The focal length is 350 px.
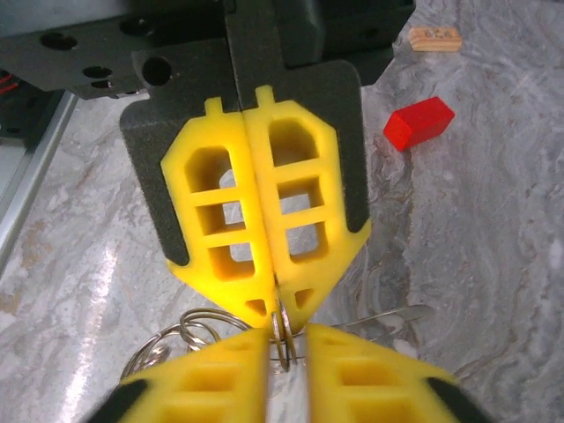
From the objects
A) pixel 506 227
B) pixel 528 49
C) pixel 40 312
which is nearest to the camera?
pixel 40 312

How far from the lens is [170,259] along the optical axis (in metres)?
0.085

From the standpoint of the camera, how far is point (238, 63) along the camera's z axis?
0.071m

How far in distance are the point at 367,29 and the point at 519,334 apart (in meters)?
0.275

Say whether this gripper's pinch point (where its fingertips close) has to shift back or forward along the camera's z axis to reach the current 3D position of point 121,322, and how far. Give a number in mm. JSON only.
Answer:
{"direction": "forward", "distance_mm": 143}

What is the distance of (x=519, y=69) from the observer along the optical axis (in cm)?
43.8

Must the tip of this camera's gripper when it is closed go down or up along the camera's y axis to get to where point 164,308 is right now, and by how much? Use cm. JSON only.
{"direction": "down", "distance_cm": 3.4}

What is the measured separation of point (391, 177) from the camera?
32.7cm

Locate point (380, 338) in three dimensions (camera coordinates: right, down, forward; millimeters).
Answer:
(71, 93, 252)

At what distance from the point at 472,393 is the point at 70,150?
373 millimetres

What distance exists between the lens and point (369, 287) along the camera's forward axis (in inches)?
10.63

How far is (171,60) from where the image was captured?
7.3cm

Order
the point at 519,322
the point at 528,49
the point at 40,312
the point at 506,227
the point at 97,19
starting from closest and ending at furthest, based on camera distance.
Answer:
the point at 97,19
the point at 40,312
the point at 519,322
the point at 506,227
the point at 528,49

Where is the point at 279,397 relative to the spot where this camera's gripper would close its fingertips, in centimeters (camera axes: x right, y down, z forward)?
(-0.3, 8.7, 13.2)

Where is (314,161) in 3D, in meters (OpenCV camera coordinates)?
(0.007, -0.012, 0.080)

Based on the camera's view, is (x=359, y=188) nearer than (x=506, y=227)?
Yes

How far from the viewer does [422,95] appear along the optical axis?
1.281 feet

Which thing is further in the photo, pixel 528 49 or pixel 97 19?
pixel 528 49

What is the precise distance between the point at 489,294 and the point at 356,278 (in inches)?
4.40

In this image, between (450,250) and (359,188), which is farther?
(450,250)

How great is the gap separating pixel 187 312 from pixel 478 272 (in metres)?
0.237

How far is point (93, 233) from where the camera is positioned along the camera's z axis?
26.6 centimetres

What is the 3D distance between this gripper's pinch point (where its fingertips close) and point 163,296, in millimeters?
180

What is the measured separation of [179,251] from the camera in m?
0.085

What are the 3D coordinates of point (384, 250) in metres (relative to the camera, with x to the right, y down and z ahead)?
(0.085, 0.032, 0.287)

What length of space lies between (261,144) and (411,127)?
282mm

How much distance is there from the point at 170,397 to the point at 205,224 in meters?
0.039
